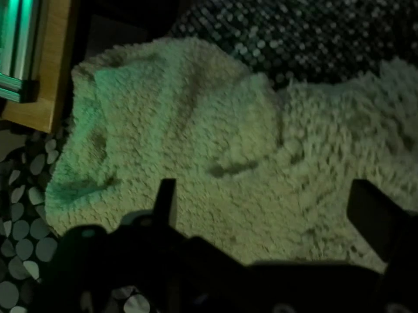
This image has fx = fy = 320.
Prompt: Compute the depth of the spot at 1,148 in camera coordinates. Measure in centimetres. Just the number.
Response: 142.3

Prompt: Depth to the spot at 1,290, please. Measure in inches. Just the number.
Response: 24.4

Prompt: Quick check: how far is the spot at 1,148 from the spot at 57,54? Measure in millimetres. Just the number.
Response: 1097

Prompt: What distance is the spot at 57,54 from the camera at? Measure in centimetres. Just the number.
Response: 56.4

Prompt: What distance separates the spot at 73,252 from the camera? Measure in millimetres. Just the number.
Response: 98

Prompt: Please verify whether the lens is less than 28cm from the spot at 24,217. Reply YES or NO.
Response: NO.

